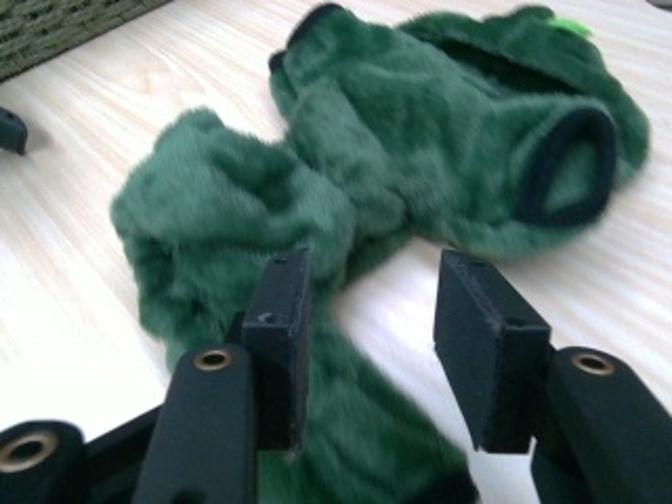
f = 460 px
Q: Looking at this photo, what's the depth of the basket seen at (11, 32)? [millimeters]
A: 285 mm
Q: Report the depth difference of the spot at (362, 141) with respect to the garment seen at (232, 211). [millimeters]
A: 43 mm
Q: Distance from camera to the spot at (263, 28): does it exceed 200 mm?
A: yes
Q: Say the depth of the spot at (584, 337). [millimeters]
A: 168 mm
Q: Estimate how far from the lens the spot at (576, 242) is. [millimeters]
A: 191 mm
Q: I need to know which is nearer the camera, the spot at (36, 213) or the spot at (513, 196).
A: the spot at (513, 196)
